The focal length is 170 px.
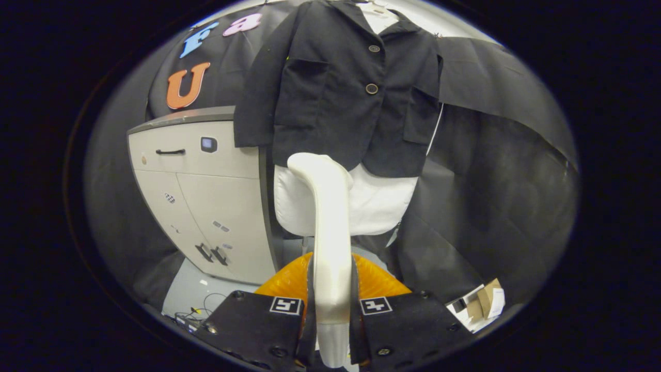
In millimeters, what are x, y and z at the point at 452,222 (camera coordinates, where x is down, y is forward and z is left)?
(214, 720, -636)

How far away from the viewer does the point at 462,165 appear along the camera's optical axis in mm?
664

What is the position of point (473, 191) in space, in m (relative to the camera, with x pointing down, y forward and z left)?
(0.016, 0.600, -0.675)

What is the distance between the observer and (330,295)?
84 mm

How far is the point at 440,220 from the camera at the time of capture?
804 mm

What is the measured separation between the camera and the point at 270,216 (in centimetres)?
43.0

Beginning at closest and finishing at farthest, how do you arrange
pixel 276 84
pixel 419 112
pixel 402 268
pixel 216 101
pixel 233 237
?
pixel 276 84 < pixel 419 112 < pixel 233 237 < pixel 216 101 < pixel 402 268

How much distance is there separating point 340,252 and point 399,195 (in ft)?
1.019

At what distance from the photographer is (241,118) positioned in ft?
0.776

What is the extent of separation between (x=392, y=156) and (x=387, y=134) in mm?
53

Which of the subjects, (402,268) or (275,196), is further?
(402,268)

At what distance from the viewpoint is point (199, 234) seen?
41.6 centimetres

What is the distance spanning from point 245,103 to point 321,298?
325 millimetres

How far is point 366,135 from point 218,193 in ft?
1.237

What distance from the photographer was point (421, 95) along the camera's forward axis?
269 millimetres

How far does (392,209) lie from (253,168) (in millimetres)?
341

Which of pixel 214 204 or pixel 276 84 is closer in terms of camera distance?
pixel 276 84

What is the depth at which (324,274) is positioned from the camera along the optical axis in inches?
3.76

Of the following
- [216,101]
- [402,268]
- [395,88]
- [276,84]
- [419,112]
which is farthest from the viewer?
[402,268]

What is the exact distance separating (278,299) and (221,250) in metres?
0.631

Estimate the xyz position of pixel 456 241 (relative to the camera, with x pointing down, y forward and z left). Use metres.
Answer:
(0.324, 0.670, -0.654)

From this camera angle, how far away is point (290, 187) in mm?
313

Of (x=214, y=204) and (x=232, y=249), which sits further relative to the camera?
(x=232, y=249)
